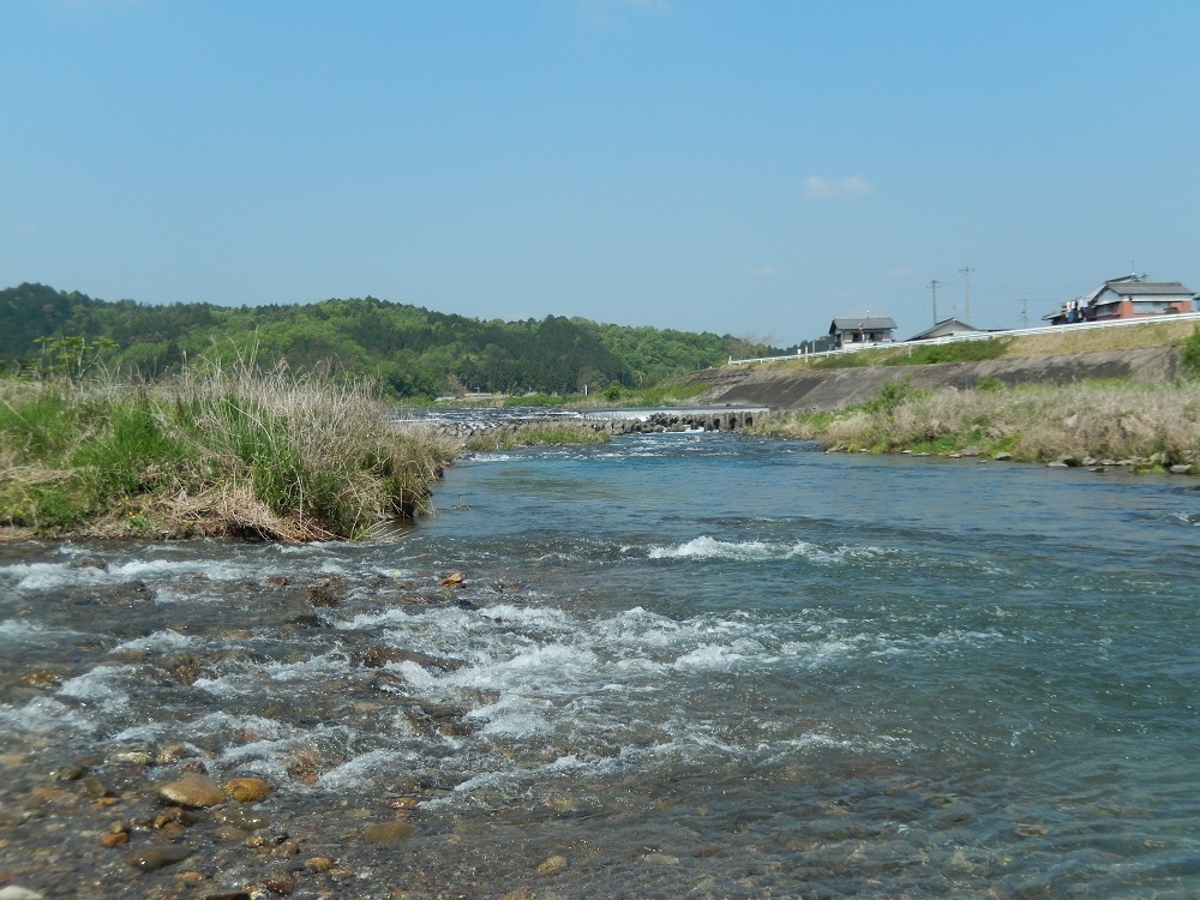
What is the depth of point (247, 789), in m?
4.680
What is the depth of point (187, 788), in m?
4.559
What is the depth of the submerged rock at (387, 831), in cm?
435.2
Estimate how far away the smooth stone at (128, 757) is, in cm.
498.8
